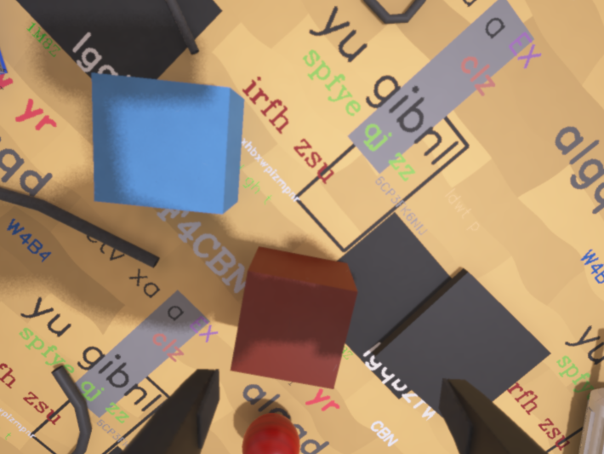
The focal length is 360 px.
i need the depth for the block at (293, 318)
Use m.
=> 0.168
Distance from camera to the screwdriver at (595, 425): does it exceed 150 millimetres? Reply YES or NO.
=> YES
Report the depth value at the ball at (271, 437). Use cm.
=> 19.9
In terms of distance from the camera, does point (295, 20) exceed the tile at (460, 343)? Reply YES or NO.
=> NO
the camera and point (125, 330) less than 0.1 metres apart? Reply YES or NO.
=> NO
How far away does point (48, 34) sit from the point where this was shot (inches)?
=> 7.1
